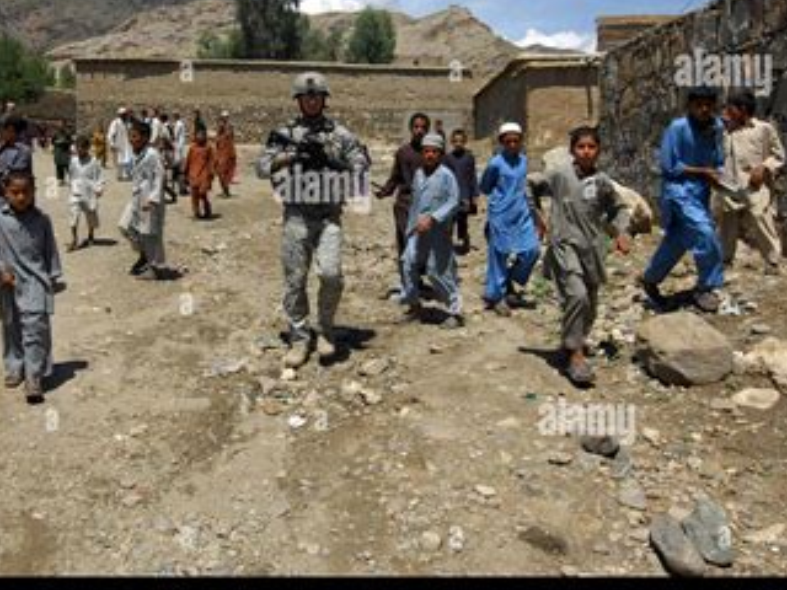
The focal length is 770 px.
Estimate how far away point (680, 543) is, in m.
3.233
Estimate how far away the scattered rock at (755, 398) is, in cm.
433.4
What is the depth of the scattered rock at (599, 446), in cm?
405.1
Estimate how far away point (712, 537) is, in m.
3.293
